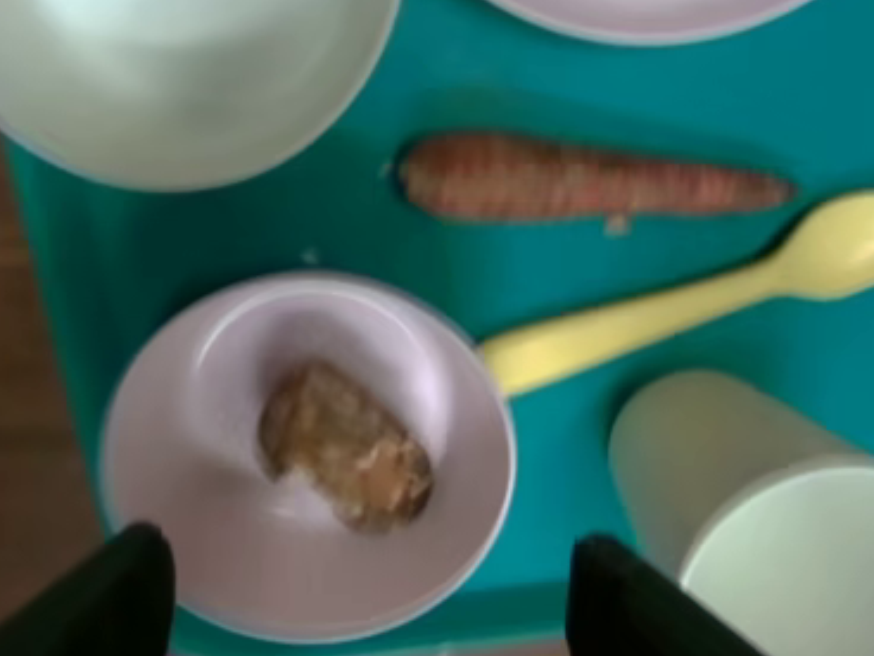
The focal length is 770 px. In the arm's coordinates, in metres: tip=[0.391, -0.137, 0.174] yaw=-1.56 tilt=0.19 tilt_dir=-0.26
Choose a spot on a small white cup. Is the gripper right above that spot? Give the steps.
Small white cup: pixel (801, 533)
Spot straight below the gripper: (346, 290)
Error right in the picture ≈ 0.117 m
Error up in the picture ≈ -0.054 m
Picture right, in the arm's axes = (cos(yaw), sin(yaw)) = (cos(-1.56), sin(-1.56)) = (0.011, -1.000)
Picture up, in the arm's axes = (-sin(yaw), cos(yaw)) = (1.000, 0.011)
Move = error right × picture right + error up × picture up = 0.117 × (0.011, -1.000) + (-0.054) × (1.000, 0.011) = (-0.053, -0.118) m
Target = tip + move = (0.391, -0.137) + (-0.053, -0.118) = (0.338, -0.255) m
Length of the move = √((-0.053)² + (-0.118)²) = 0.129 m
Lined up (within 0.02 m)? 0.129 ≥ 0.02, so no
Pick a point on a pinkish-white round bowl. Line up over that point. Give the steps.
Pinkish-white round bowl: pixel (288, 581)
Spot straight below the gripper: (346, 290)
Error right in the picture ≈ -0.018 m
Error up in the picture ≈ -0.100 m
Picture right, in the arm's axes = (cos(yaw), sin(yaw)) = (cos(-1.56), sin(-1.56)) = (0.011, -1.000)
Picture up, in the arm's axes = (-sin(yaw), cos(yaw)) = (1.000, 0.011)
Move = error right × picture right + error up × picture up = -0.018 × (0.011, -1.000) + (-0.100) × (1.000, 0.011) = (-0.100, 0.017) m
Target = tip + move = (0.391, -0.137) + (-0.100, 0.017) = (0.291, -0.120) m
Length of the move = √((-0.100)² + 0.017²) = 0.101 m
Lined up before moving (within 0.02 m)? 0.101 ≥ 0.02, so no
